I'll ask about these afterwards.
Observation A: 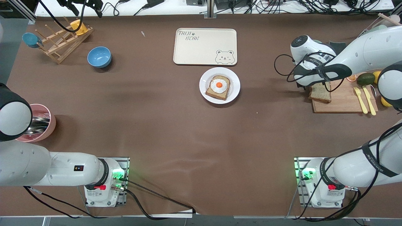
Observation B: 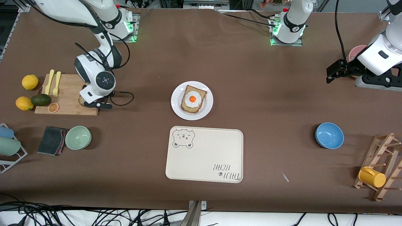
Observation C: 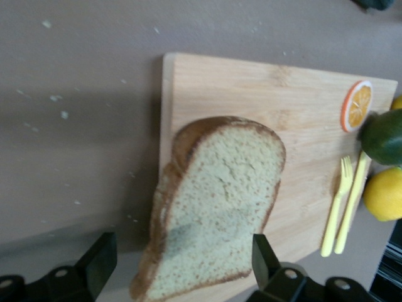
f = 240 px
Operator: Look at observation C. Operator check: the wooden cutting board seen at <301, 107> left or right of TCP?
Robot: To center on the wooden cutting board seen at <301, 107>, the arm must translate right.
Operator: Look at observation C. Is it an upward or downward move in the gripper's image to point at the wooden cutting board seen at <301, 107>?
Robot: In my own camera frame, to point at the wooden cutting board seen at <301, 107> I have to go up.
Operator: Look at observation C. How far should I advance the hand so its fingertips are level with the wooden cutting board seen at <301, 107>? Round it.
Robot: The along-axis distance from the fingertips to the wooden cutting board seen at <301, 107> works out to 7 centimeters.
